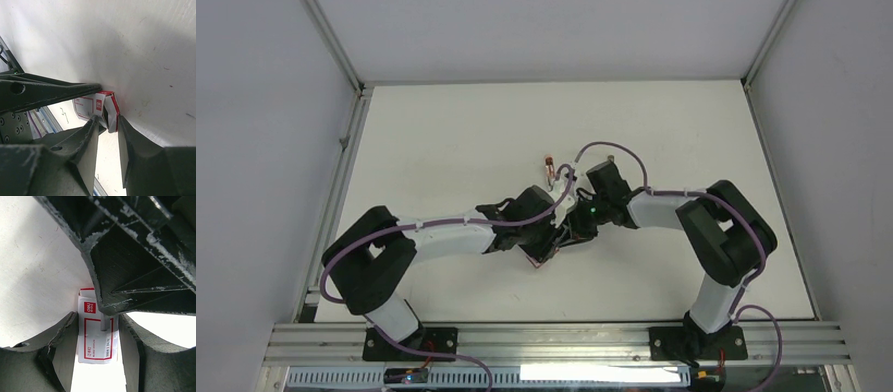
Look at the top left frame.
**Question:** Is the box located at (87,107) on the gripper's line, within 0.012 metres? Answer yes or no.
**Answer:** No.

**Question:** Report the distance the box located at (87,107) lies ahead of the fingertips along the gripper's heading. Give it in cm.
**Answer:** Roughly 1.8 centimetres.

